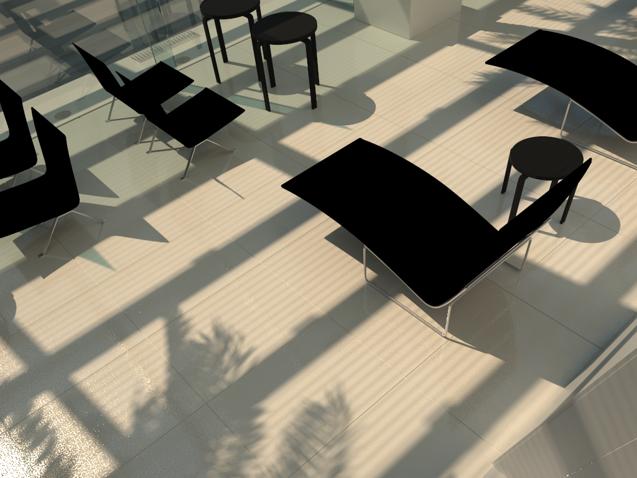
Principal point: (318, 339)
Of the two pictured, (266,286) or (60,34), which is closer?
(266,286)

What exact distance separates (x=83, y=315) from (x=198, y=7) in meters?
4.41

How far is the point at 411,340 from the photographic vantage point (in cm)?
397

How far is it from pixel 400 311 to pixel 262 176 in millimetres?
2180

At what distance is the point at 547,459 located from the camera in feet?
9.29

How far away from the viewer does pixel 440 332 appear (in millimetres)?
3959

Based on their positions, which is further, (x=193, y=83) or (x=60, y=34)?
(x=193, y=83)

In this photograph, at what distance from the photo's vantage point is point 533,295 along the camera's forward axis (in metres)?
4.13

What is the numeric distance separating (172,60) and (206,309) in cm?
361

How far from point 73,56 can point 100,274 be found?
9.65ft

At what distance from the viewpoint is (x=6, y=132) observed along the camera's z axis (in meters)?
5.92

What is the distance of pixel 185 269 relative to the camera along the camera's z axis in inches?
182

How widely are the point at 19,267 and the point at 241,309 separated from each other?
215 cm

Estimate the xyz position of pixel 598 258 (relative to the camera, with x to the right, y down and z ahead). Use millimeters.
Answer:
(2218, -645, 4302)

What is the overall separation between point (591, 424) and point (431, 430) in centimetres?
122

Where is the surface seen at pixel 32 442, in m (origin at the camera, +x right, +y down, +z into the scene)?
(-1.96, 0.70, 3.71)

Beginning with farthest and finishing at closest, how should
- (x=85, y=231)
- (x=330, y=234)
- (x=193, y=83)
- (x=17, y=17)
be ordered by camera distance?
(x=193, y=83), (x=17, y=17), (x=85, y=231), (x=330, y=234)

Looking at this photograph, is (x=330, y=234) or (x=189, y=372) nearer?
(x=189, y=372)

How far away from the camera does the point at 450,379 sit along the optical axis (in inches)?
147

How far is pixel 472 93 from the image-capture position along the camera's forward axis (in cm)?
594

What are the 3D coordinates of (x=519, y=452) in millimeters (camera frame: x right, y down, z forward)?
(1113, 622, 3009)

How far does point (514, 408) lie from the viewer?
356cm

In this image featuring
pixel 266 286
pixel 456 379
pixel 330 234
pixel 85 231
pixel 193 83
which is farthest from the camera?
pixel 193 83
